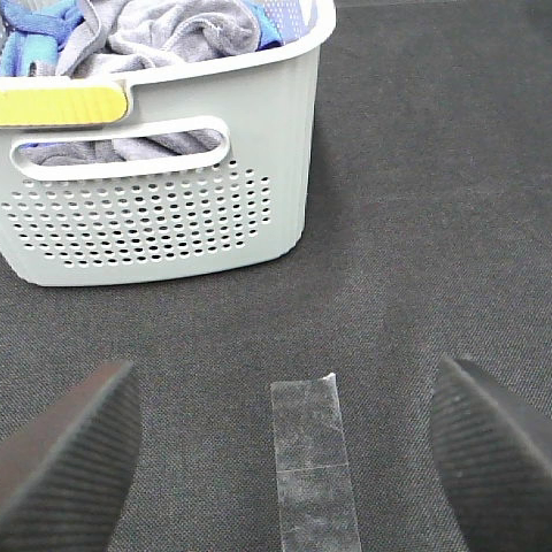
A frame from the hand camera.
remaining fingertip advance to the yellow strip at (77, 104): 0.195 m
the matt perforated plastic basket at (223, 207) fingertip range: 0.269 m
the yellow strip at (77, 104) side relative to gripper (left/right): left
